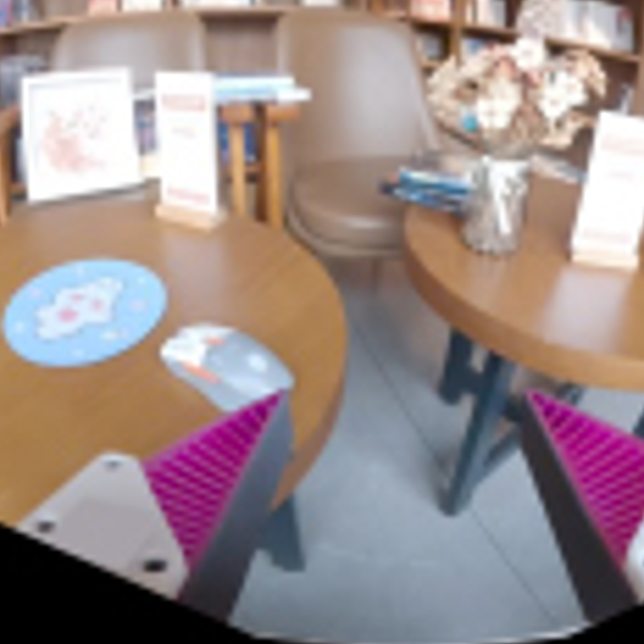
Operator: How far off is the point at column 402, row 319 from whoever took this picture (millimeters)? Roughly is fine. Answer in JSON.
Robot: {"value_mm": 1408}
Operator: Tell me how far into the scene the point at column 258, row 36 sits, measured from the camera. Measure in millimeters. Roughly is fine. Answer in JSON.
Robot: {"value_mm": 2021}
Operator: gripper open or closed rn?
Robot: Open
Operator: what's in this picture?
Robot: Two round wooden tables with a computer mouse, a round mat, standing cards and a vase of flowers, with tan chairs and bookshelves behind and gripper fingers in front.
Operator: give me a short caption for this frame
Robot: A gripper reaches toward a round wooden table in a room lined with bookshelves.
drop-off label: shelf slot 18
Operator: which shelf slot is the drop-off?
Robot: The drop-off is shelf slot 18.
